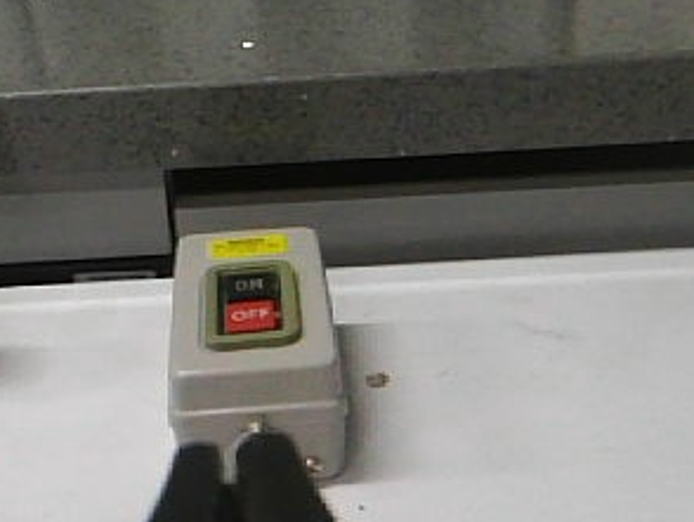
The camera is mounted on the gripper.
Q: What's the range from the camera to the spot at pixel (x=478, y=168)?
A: 52.9 centimeters
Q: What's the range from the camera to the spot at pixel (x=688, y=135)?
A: 51.1 centimeters
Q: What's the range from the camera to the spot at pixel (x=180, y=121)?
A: 49.1 centimeters
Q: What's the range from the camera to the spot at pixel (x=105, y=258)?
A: 54.0 centimeters
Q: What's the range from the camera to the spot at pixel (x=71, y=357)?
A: 47.7 centimeters
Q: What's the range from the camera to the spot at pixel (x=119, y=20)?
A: 57.5 centimeters
